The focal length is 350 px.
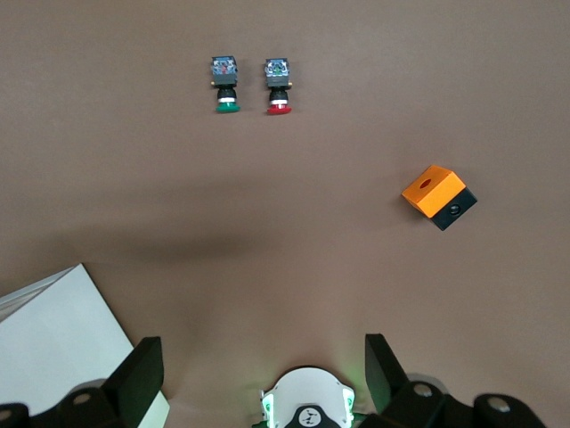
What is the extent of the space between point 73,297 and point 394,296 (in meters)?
0.572

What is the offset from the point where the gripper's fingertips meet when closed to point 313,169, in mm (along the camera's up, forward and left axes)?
(137, 425, -57)

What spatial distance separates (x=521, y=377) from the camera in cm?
71.8

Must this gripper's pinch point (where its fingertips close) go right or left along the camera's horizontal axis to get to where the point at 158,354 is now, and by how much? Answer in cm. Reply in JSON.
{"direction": "left", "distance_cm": 4.6}

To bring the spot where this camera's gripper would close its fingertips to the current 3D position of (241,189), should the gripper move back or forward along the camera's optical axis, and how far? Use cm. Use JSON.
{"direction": "forward", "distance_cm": 43.4}

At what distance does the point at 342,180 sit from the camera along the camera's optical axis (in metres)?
0.595

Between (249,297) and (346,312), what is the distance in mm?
190

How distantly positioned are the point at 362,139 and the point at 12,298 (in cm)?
65.3

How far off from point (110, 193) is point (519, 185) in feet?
2.346

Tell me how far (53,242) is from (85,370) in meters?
0.237

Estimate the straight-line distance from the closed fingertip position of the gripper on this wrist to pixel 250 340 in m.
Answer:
0.558

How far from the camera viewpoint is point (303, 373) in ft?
2.242

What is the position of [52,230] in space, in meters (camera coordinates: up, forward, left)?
(-0.027, 0.614, 0.421)

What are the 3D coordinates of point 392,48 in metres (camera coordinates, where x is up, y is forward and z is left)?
(0.260, 0.535, -0.164)

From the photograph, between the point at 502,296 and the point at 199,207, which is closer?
the point at 199,207

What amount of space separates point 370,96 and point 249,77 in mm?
197

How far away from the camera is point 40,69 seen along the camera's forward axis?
1.766 ft

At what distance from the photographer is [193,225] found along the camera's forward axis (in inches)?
24.21

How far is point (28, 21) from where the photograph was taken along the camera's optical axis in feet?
1.702

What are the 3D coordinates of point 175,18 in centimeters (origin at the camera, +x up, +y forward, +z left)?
(29.9, 51.9, 17.0)

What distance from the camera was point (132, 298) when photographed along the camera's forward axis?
2.148 feet

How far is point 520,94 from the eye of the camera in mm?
555

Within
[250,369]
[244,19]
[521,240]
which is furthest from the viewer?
[250,369]

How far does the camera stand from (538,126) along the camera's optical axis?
57.0cm

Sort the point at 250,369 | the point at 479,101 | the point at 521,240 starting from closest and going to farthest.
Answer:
the point at 479,101 < the point at 521,240 < the point at 250,369

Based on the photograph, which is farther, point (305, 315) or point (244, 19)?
point (305, 315)

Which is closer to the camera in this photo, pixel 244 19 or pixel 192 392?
pixel 244 19
